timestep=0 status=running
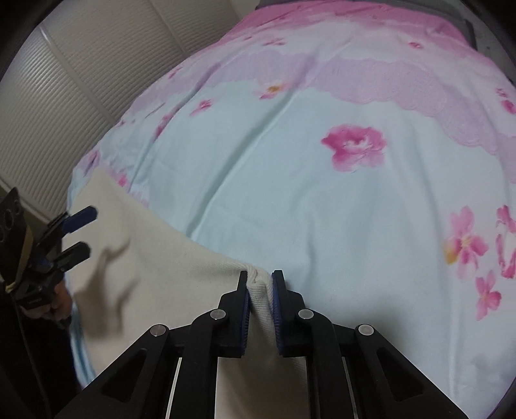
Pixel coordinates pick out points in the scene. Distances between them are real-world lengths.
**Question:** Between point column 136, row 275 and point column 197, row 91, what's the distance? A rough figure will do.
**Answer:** The vector from point column 136, row 275 to point column 197, row 91 has a length of 39 cm.

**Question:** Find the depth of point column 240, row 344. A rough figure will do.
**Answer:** From the viewpoint of this photo, point column 240, row 344 is 6 cm away.

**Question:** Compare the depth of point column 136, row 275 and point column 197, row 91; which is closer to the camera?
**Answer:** Between point column 136, row 275 and point column 197, row 91, the one that comes first in depth is point column 136, row 275.

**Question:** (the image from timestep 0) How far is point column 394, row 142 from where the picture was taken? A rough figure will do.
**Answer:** From the look of it, point column 394, row 142 is 14 cm from the camera.

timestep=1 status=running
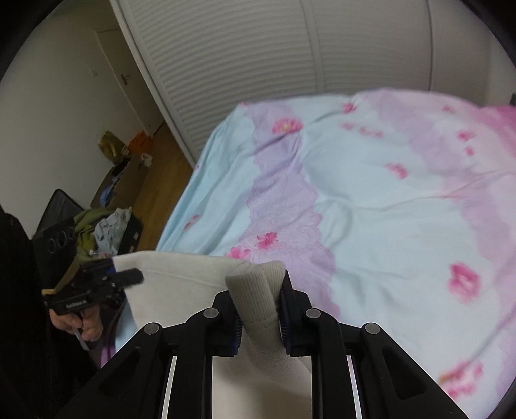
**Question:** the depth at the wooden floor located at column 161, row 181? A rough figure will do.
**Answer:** The wooden floor located at column 161, row 181 appears at a camera distance of 147 cm.

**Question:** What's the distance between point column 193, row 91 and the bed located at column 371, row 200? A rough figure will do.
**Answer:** Taking depth into account, point column 193, row 91 and the bed located at column 371, row 200 are 107 cm apart.

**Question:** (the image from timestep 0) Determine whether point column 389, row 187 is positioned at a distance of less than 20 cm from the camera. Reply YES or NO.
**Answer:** YES

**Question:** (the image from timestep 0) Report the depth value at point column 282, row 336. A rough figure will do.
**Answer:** Point column 282, row 336 is at a depth of 7 cm.

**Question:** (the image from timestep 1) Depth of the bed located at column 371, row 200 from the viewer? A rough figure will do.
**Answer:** The camera's distance to the bed located at column 371, row 200 comes out to 28 cm.

